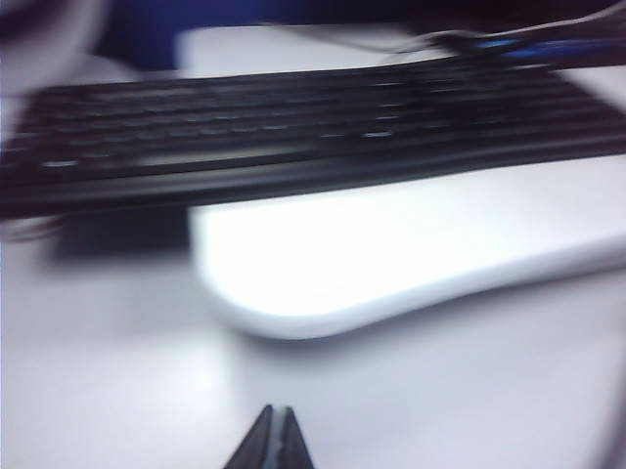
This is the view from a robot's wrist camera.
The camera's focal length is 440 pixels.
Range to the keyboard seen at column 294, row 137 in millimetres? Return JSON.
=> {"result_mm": 275}
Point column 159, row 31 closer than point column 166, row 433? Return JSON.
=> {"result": false}
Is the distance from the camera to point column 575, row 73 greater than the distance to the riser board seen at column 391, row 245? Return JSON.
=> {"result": true}
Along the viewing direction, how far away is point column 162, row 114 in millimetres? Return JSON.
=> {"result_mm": 292}
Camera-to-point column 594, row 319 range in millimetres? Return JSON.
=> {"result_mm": 261}
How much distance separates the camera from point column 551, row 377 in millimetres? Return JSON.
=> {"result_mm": 232}
